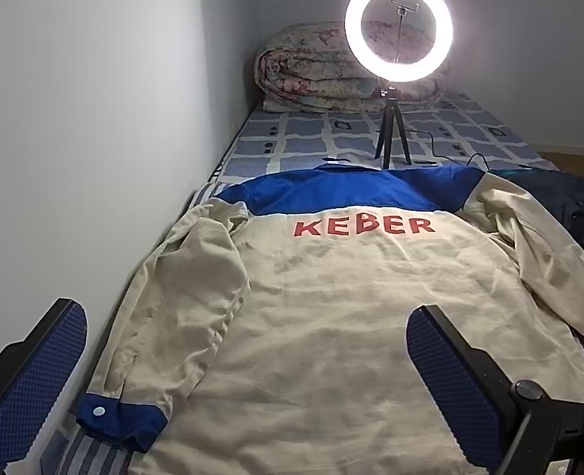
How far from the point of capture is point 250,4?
1.264 meters

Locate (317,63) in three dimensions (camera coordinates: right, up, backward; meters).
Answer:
(0.104, 0.610, -1.281)

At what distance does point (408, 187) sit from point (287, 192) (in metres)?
0.260

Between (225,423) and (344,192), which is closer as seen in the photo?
(225,423)

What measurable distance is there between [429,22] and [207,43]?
553 mm

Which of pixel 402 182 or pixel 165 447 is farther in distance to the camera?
pixel 402 182

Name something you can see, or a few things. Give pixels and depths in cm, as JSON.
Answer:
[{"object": "beige work jacket", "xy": [322, 339], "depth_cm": 47.1}, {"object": "rolled quilt", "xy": [316, 75], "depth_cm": 130.4}, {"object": "tripod", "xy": [398, 31], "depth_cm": 81.5}, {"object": "dark garment", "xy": [574, 201], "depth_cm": 64.6}]

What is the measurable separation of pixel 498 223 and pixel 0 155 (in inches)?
29.88

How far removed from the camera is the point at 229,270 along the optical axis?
550mm

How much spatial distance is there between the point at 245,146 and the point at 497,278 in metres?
0.797

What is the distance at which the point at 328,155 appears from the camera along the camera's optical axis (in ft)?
3.351

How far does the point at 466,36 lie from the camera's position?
1.525m

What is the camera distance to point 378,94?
4.461 ft

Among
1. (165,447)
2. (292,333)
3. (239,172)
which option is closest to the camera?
(165,447)

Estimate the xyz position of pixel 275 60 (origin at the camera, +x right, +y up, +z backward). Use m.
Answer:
(-0.048, 0.617, -1.259)

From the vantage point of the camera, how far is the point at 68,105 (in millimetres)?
368

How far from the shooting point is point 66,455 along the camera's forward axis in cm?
32.6

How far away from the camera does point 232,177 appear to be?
36.63 inches
